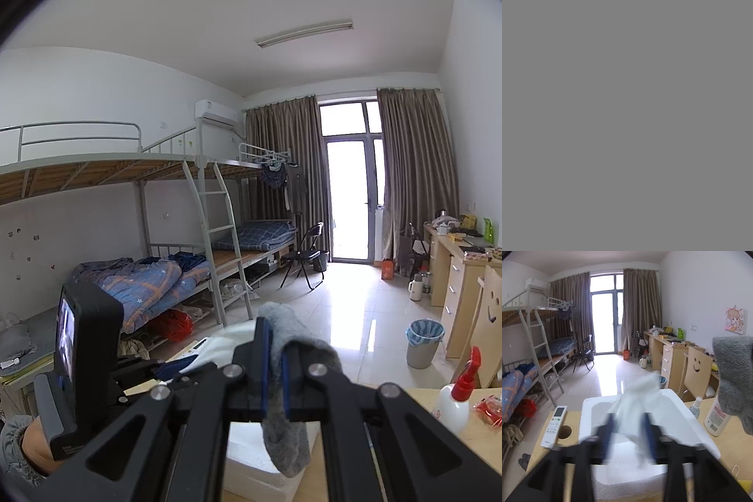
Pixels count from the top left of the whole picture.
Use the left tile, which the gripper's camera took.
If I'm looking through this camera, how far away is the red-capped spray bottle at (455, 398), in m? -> 0.150 m
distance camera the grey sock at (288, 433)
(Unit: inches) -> 3.2 in
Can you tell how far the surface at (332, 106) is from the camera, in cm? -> 312.6 cm
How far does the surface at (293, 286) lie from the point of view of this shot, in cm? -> 285.8 cm
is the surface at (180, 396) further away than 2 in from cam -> yes
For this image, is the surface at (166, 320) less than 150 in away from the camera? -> yes
